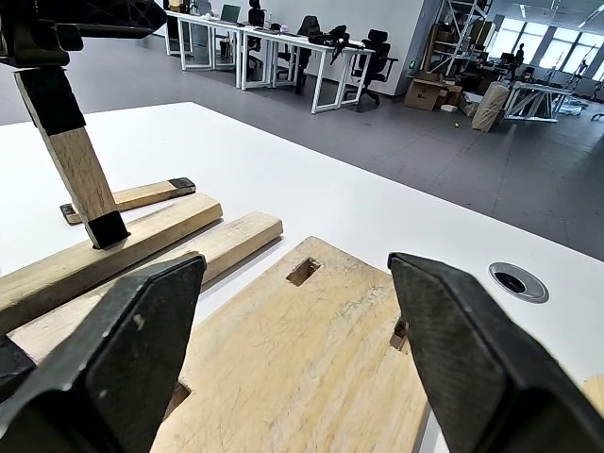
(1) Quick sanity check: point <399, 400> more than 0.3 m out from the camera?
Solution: no
